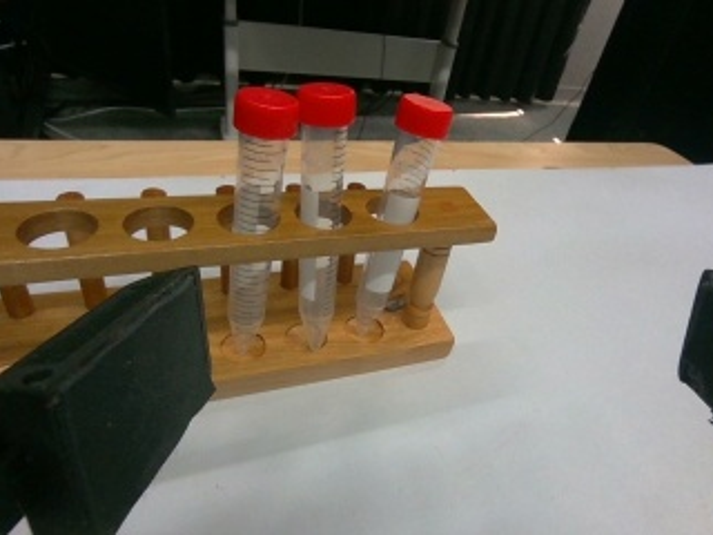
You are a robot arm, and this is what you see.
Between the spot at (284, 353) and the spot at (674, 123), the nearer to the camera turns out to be the spot at (284, 353).
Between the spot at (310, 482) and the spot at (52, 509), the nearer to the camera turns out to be the spot at (52, 509).
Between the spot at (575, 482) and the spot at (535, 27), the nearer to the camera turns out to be the spot at (575, 482).
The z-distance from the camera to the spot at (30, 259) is 0.155m.
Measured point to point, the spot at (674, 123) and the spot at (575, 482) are 1.402m apart.
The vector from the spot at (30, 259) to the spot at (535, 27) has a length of 2.556m.
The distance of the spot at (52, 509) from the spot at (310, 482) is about 0.150m.
